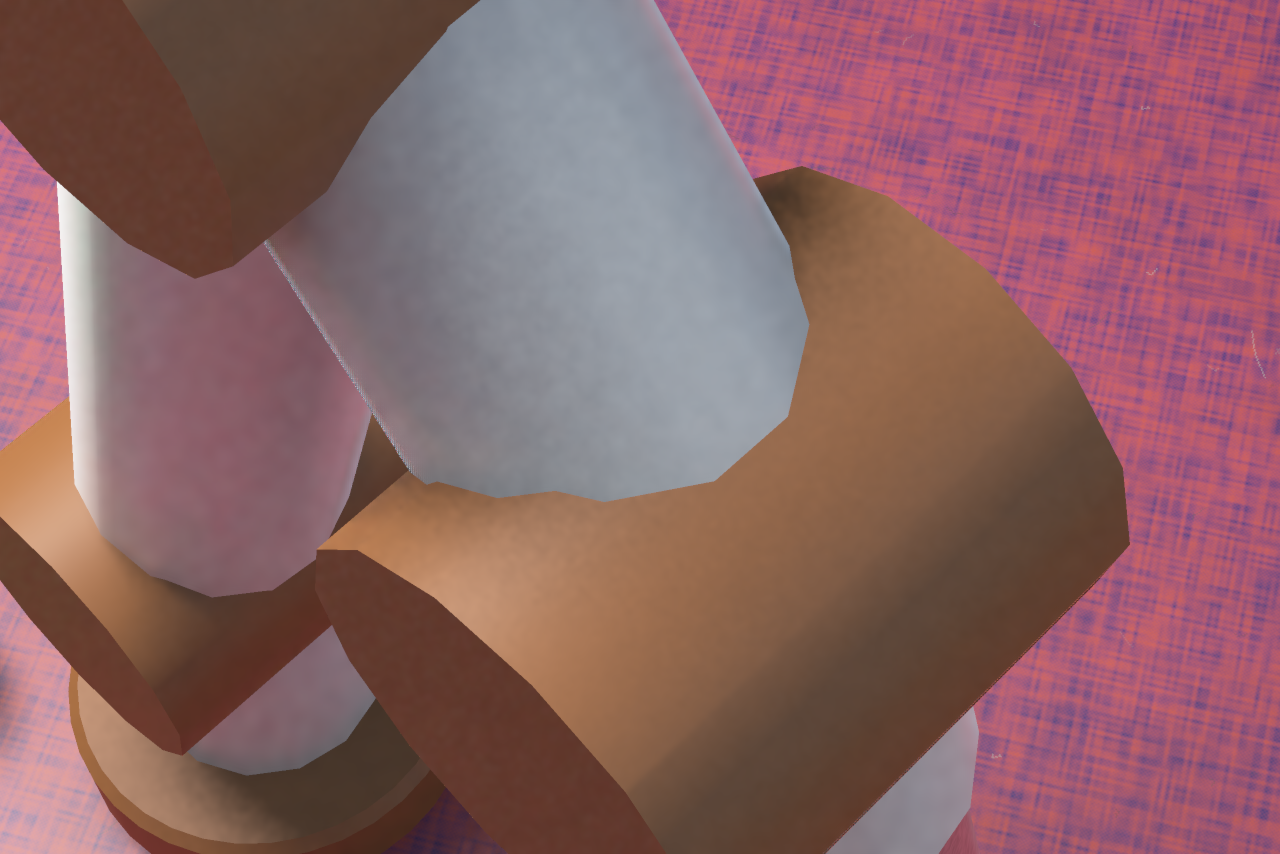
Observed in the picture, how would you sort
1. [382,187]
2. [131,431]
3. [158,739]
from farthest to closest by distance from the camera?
1. [158,739]
2. [131,431]
3. [382,187]

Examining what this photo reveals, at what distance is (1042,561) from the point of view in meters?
0.49

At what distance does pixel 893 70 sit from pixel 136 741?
1.370 ft

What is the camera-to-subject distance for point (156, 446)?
0.65 m

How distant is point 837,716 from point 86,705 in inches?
20.09

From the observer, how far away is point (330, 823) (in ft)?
2.93

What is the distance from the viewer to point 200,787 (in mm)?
902

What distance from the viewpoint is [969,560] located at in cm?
47.4

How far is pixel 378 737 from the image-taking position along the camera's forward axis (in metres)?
0.91

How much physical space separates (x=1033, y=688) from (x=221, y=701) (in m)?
0.31

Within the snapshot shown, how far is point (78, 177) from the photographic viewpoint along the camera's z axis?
466 mm

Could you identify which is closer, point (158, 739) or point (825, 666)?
point (825, 666)

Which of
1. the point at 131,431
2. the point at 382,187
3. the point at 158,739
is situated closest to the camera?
the point at 382,187

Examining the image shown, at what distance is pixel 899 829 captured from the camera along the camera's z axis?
20.53 inches

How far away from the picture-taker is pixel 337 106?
1.367 ft

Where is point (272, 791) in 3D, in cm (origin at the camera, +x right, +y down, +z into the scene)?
(-12.4, 12.3, 90.0)

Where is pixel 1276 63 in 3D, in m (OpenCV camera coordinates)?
(0.261, -0.149, 1.089)

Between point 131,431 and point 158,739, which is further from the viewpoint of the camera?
point 158,739

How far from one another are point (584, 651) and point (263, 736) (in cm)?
45.4

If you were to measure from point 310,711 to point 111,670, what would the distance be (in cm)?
9.6

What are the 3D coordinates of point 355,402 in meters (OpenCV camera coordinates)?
(-0.070, -0.006, 0.655)

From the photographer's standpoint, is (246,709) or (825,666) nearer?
(825,666)

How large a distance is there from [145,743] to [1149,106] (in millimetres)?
477
